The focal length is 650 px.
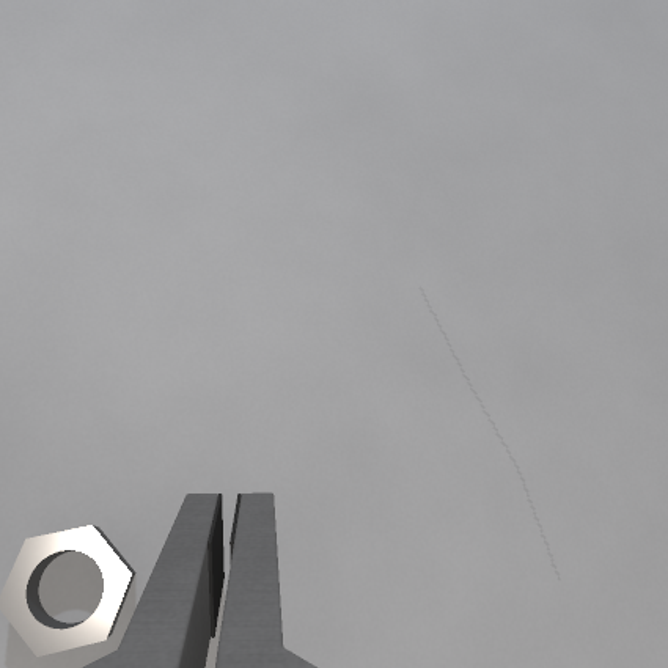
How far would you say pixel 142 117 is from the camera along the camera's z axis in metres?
0.152

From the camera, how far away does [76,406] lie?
12.8 centimetres

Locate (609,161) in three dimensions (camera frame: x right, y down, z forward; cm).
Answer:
(7.4, -4.6, 17.8)

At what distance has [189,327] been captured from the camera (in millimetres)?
138

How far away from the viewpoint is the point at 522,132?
17.5 centimetres

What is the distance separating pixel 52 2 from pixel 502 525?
0.161 meters

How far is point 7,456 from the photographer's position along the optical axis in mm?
122

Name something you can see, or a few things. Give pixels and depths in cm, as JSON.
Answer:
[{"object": "nut", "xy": [27, 591], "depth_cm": 10.8}]

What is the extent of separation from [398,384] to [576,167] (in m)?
0.080

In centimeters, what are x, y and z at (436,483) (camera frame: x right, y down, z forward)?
(2.2, 3.2, 13.9)

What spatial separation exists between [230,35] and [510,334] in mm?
102

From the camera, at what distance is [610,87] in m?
0.187

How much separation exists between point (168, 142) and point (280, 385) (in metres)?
0.064

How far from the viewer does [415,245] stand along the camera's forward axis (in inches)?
6.18

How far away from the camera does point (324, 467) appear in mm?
135
